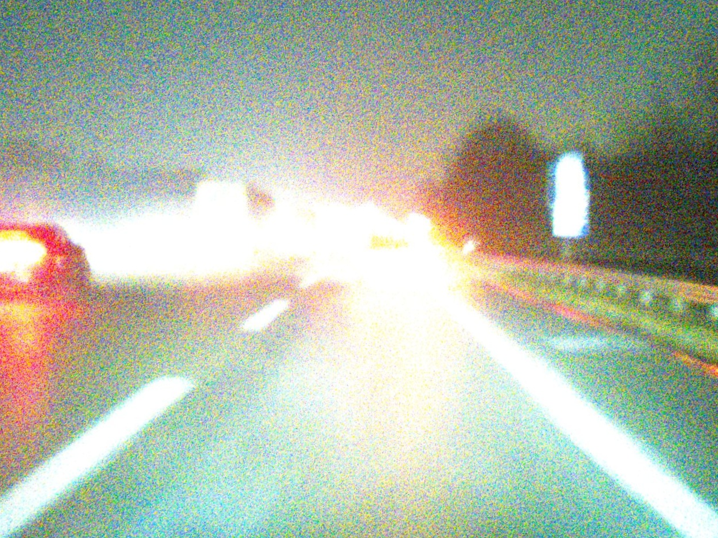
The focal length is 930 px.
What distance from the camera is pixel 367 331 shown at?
48.5 ft

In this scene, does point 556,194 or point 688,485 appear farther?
point 556,194

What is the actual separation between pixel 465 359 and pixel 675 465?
5.11 metres

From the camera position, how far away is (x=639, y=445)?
6.87 meters

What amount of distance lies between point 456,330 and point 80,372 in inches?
248

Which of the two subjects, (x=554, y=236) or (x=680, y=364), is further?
(x=554, y=236)

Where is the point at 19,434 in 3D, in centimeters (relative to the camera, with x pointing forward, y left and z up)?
(718, 255, -118)

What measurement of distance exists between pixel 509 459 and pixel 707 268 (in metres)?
17.7

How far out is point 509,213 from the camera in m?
32.1

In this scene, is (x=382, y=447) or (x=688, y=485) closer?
(x=688, y=485)

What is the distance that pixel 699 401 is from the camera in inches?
345

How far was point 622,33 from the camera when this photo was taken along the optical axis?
30459 mm

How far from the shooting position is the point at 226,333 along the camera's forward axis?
14073 mm

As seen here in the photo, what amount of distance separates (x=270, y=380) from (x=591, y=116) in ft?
79.0

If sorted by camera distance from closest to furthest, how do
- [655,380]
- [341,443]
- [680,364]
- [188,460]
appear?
[188,460], [341,443], [655,380], [680,364]

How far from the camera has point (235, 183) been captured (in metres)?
47.0

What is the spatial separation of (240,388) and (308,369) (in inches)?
55.2

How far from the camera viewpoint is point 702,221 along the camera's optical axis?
2241 cm

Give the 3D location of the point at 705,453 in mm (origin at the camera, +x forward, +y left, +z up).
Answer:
(6679, -2492, -1266)

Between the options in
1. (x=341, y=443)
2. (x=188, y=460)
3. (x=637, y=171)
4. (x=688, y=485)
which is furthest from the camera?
(x=637, y=171)

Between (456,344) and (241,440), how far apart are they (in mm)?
6554

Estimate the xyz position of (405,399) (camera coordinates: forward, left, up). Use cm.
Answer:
(863, -43, -114)

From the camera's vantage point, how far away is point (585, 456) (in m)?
6.60
